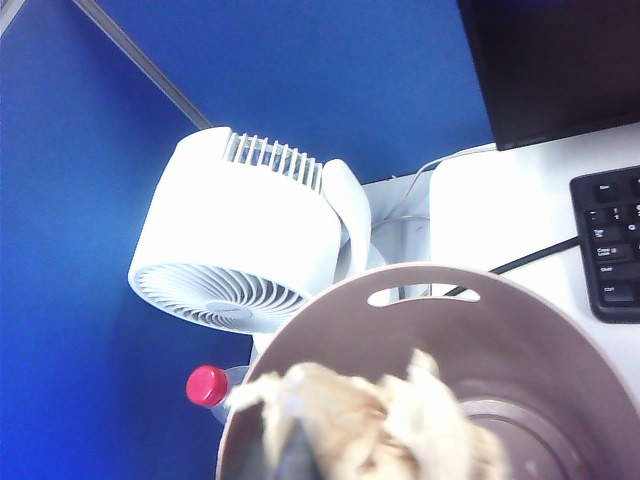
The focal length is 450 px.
Query: Which is closest to the camera between pixel x=83, y=353 and pixel x=513, y=102?
Result: Pixel x=513, y=102.
Query: Is pixel x=292, y=221 more than 1 metre from where the picture was taken?
Result: No.
Query: Pixel x=292, y=221 and pixel x=513, y=102: distance (metres)?
Result: 0.199 metres.
Query: In this image, which is closer: pixel x=342, y=361 or pixel x=394, y=73?
Result: Pixel x=342, y=361.
Query: distance from pixel x=149, y=399 to pixel x=342, y=361 (metres)?
Result: 0.274 metres.
